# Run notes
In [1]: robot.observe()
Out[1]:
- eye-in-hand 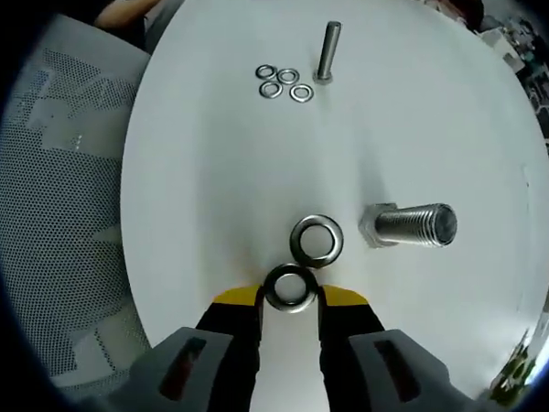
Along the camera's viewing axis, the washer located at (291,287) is 11.6 cm out.
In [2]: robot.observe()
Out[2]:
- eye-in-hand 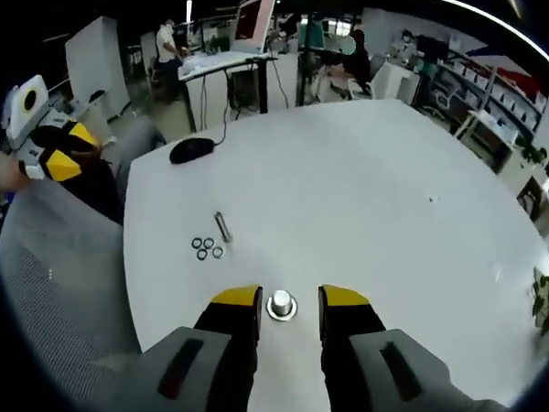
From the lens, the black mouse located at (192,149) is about 39.5 cm away.
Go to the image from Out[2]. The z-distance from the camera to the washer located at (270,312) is 19.9 cm.
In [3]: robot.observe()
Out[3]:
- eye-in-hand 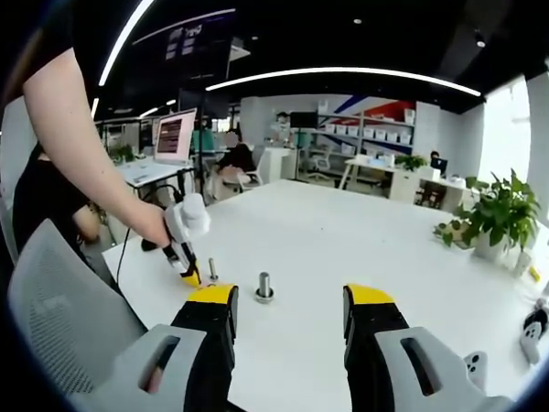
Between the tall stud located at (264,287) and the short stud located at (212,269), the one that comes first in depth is the tall stud.
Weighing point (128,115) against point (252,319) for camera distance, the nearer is point (252,319).
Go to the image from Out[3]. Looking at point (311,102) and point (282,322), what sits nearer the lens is point (282,322).
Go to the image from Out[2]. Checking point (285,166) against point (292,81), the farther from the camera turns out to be point (292,81).
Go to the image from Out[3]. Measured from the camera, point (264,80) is 516.2 cm away.
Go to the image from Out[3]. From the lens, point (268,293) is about 34.4 cm away.
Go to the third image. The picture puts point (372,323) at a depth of 6.2 cm.
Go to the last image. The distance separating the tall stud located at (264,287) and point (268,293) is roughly 2.0 cm.
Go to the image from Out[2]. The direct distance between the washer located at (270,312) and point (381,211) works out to 24.2 cm.
